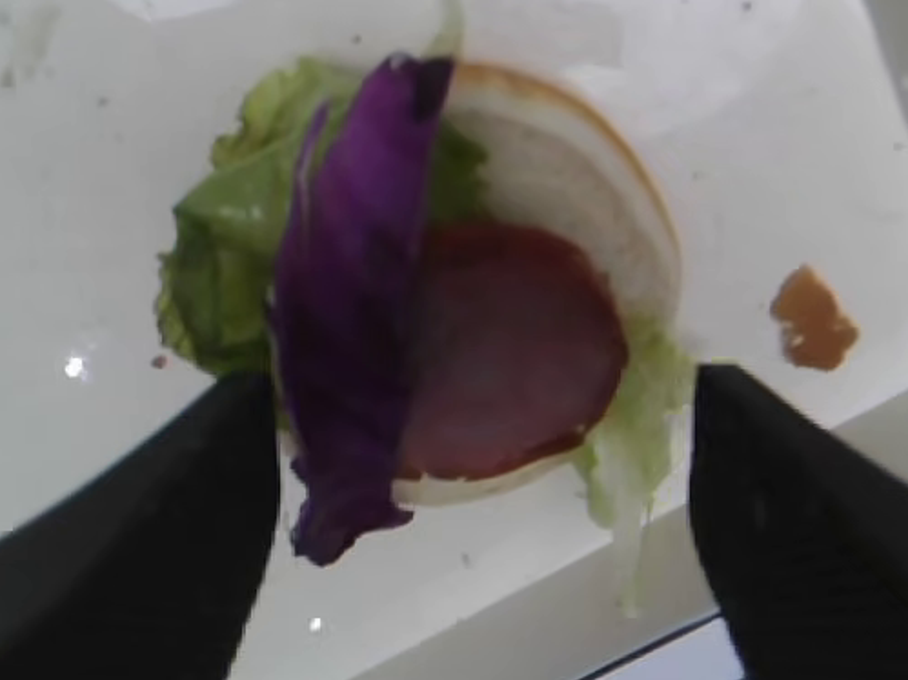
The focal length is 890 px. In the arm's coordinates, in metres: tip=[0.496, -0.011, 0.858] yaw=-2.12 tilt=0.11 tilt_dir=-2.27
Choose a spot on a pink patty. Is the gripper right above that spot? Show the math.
Pink patty: pixel (506, 353)
Spot straight below the gripper: (465, 327)
Offset right in the picture ~ 0.007 m
Offset up in the picture ~ -0.006 m
Picture right, in the arm's axes = (cos(yaw), sin(yaw)) = (cos(-2.12), sin(-2.12)) = (-0.522, -0.853)
Picture up, in the arm's axes = (-sin(yaw), cos(yaw)) = (0.853, -0.522)
Move = offset right * picture right + offset up * picture up = 0.007 * (-0.522, -0.853) + (-0.006) * (0.853, -0.522) = (-0.009, -0.003) m
Target = tip + move = (0.496, -0.011) + (-0.009, -0.003) = (0.487, -0.014) m
Length of the move = sqrt((-0.009)**2 + (-0.003)**2) = 0.009 m
Lined up (within 0.02 m)? 0.009 < 0.02, so yes
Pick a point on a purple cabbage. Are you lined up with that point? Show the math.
Purple cabbage: pixel (353, 297)
Spot straight below the gripper: (465, 327)
Offset right in the picture ~ -0.018 m
Offset up in the picture ~ 0.010 m
Picture right, in the arm's axes = (cos(yaw), sin(yaw)) = (cos(-2.12), sin(-2.12)) = (-0.522, -0.853)
Picture up, in the arm's axes = (-sin(yaw), cos(yaw)) = (0.853, -0.522)
Move = offset right * picture right + offset up * picture up = -0.018 * (-0.522, -0.853) + 0.010 * (0.853, -0.522) = (0.018, 0.010) m
Target = tip + move = (0.496, -0.011) + (0.018, 0.010) = (0.514, -0.001) m
Length of the move = sqrt(0.018**2 + 0.010**2) = 0.021 m
Lined up (within 0.02 m)? 0.021 >= 0.02, so no
